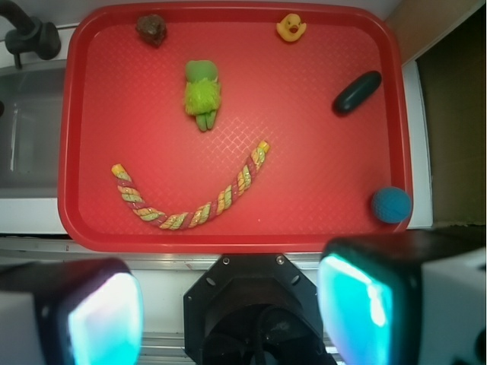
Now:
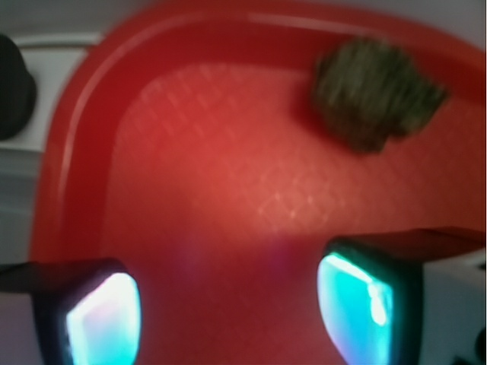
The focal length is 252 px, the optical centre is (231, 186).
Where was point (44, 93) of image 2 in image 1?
[65, 40]
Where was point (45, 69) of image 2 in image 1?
[65, 33]
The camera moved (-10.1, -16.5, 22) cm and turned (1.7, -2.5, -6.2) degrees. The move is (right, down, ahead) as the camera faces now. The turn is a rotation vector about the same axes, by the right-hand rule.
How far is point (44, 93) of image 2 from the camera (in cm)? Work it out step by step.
In image 1: (65, 40)
Lens distortion: too large to triangulate
Estimated depth ≈ 10.9 cm
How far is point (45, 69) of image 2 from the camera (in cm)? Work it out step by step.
In image 1: (65, 33)
Lens distortion: too large to triangulate
Estimated depth ≈ 11.0 cm
